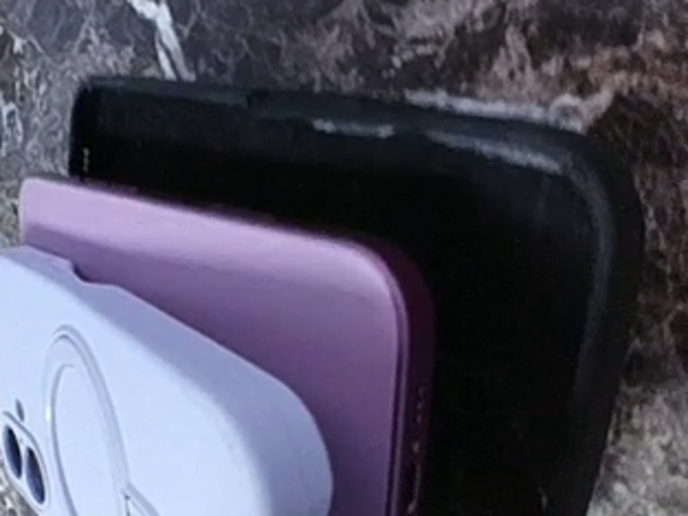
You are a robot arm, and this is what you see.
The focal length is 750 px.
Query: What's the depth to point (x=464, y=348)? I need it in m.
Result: 0.105 meters
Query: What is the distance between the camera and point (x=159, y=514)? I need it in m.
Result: 0.114 meters
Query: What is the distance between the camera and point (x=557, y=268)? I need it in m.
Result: 0.095 meters
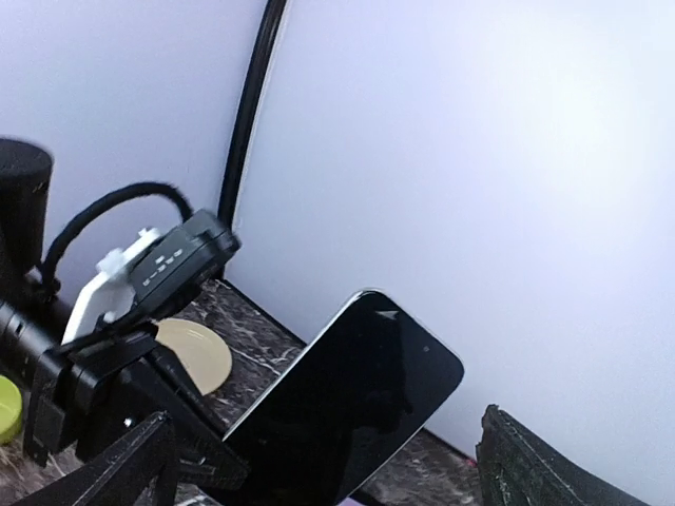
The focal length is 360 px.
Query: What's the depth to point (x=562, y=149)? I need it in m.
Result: 0.423 meters
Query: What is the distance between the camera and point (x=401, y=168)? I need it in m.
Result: 0.581 meters
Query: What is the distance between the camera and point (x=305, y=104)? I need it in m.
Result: 0.674 meters
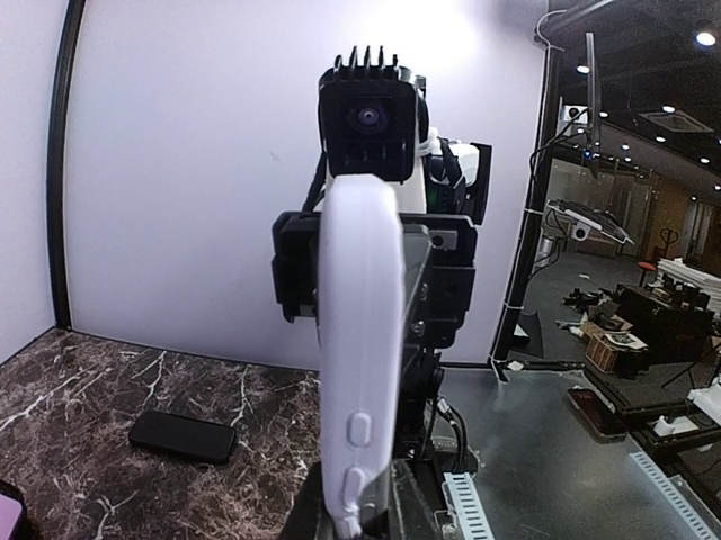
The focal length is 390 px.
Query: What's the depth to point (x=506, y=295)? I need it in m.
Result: 0.773 meters
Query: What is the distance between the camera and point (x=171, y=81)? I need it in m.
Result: 0.632 meters
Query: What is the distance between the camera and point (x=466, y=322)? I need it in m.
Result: 0.796 meters
